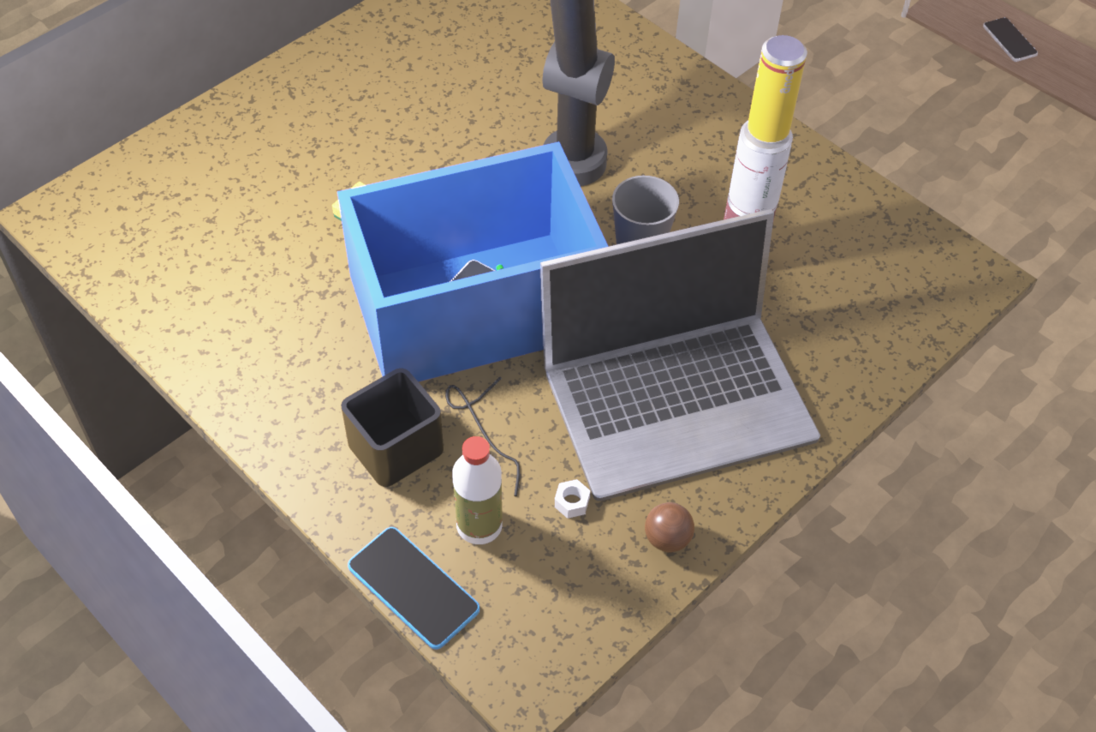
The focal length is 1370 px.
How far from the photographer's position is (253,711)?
1.519 meters

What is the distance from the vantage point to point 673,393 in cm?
176.7

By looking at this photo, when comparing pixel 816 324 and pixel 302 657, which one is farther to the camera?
pixel 302 657

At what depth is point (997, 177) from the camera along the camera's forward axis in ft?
9.952

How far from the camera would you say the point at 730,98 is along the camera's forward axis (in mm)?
2109

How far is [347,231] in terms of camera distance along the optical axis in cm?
175.3

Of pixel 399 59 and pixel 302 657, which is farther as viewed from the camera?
pixel 302 657

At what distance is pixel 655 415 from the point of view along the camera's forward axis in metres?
1.745

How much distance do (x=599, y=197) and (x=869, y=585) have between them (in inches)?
36.53

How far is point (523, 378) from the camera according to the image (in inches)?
70.53

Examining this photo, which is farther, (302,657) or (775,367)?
(302,657)

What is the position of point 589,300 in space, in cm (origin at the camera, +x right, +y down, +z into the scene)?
(5.2, -8.2, 171.6)

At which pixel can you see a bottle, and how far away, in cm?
(478, 493), 154.9 cm

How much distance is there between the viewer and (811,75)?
321.5cm

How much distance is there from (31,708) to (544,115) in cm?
129.5

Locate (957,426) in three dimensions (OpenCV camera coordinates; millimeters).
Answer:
(793, 117, 2641)

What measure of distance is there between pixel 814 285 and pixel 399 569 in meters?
0.705

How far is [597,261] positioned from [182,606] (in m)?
0.630
